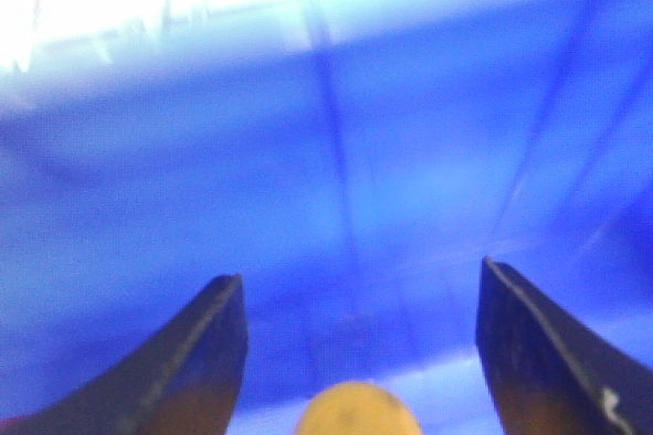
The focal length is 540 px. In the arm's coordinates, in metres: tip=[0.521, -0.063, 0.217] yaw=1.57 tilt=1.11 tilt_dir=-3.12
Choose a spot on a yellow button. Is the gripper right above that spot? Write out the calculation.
Yellow button: at (355, 410)
Going straight down, the gripper lands at: (379, 426)
Offset right in the picture ~ -0.008 m
Offset up in the picture ~ 0.005 m
Picture right, in the arm's axes = (cos(yaw), sin(yaw)) = (cos(1.57), sin(1.57)) = (0.001, 1.000)
Picture up, in the arm's axes = (-sin(yaw), cos(yaw)) = (-1.000, 0.001)
Move = offset right * picture right + offset up * picture up = -0.008 * (0.001, 1.000) + 0.005 * (-1.000, 0.001) = (-0.005, -0.008) m
New position = tip + move = (0.521, -0.063) + (-0.005, -0.008) = (0.516, -0.071) m
Distance to move = sqrt((-0.005)**2 + (-0.008)**2) = 0.009 m
Lined up (within 0.02 m)? 0.009 < 0.02, so yes
